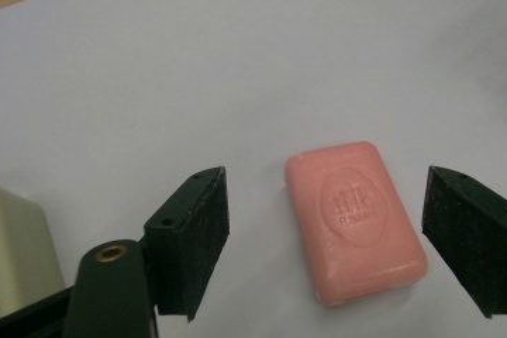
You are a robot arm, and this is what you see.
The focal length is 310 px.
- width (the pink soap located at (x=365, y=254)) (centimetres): 5.1
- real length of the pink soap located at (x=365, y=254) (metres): 0.074
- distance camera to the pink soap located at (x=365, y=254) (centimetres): 13.7
